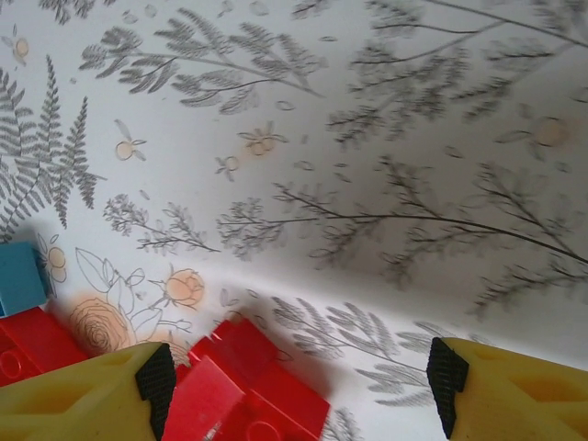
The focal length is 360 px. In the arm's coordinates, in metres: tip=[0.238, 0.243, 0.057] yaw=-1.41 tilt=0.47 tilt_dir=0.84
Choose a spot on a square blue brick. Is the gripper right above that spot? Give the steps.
Square blue brick: at (21, 285)
Spot straight below the gripper: (335, 305)
Error right in the image ≈ -0.145 m
Error up in the image ≈ 0.002 m
Image right, in the arm's axes = (cos(yaw), sin(yaw)) = (cos(-1.41), sin(-1.41)) = (0.160, -0.987)
Image up, in the arm's axes = (-sin(yaw), cos(yaw)) = (0.987, 0.160)
Move = error right * image right + error up * image up = -0.145 * (0.160, -0.987) + 0.002 * (0.987, 0.160) = (-0.021, 0.143) m
Goal = tip + move = (0.238, 0.243) + (-0.021, 0.143) = (0.217, 0.386) m
Distance to move = sqrt((-0.021)^2 + 0.143^2) = 0.145 m
Lined up (within 0.02 m)? 0.145 >= 0.02, so no
